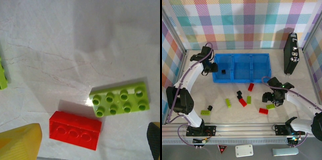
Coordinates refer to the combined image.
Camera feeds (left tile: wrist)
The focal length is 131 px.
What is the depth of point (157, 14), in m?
0.12
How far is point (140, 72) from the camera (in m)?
0.14
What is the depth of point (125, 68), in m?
0.14
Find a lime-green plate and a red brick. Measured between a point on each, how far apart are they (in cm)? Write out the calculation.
Lime-green plate: at (120, 99), depth ≈ 14.2 cm
Red brick: at (74, 130), depth ≈ 16.5 cm
Offset across the image ≈ 6.8 cm
Depth offset = 16.5 − 14.2 = 2.3 cm
Distance = √(offset across the image² + depth offset²) = √(6.8² + 2.3²) = 7.2 cm
